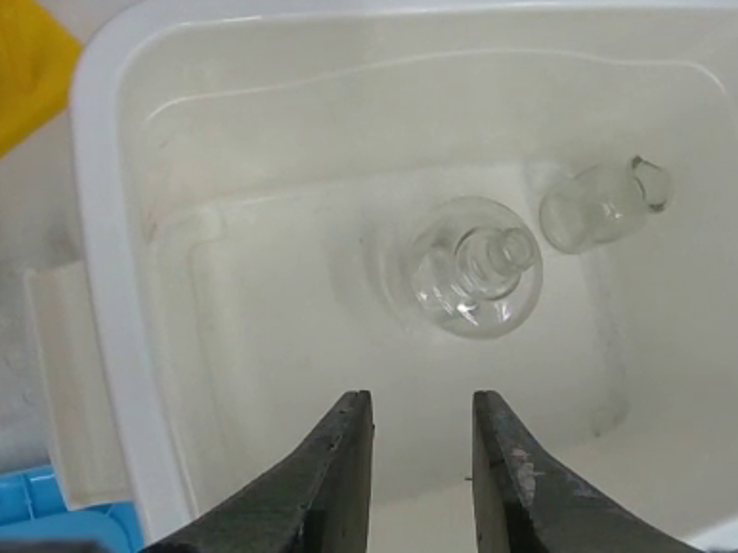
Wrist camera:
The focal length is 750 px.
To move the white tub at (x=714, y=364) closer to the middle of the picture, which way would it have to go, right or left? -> left
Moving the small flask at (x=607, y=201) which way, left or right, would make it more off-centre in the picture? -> right
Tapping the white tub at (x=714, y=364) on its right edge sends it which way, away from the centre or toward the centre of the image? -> toward the centre
